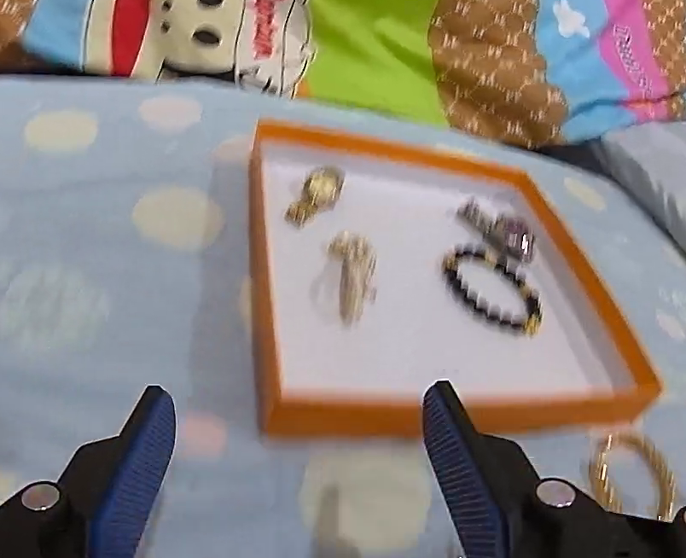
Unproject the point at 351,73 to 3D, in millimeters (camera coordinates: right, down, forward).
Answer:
(11, -201, 491)

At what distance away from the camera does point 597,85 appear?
1.814 feet

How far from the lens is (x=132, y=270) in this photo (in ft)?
0.789

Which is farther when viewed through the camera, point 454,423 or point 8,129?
point 8,129

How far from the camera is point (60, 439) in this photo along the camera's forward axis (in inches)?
6.70

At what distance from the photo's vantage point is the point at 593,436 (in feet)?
0.798

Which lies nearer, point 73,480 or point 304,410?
point 73,480

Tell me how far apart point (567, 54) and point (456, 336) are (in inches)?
18.33

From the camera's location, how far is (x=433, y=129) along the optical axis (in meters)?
0.461

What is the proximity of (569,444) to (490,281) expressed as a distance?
0.117 m

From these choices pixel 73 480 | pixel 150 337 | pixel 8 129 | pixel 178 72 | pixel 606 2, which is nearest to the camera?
pixel 73 480

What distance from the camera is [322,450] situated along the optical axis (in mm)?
200

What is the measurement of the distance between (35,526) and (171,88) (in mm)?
380

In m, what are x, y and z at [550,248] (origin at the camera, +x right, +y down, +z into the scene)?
(0.146, -0.020, 0.348)

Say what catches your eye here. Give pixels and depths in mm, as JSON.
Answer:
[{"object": "blue dotted cover", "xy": [21, 298], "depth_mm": 207}, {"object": "orange tray", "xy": [388, 357], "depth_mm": 251}]

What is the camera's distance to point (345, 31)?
0.481 metres

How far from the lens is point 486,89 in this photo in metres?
0.510

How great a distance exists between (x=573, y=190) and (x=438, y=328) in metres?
0.278
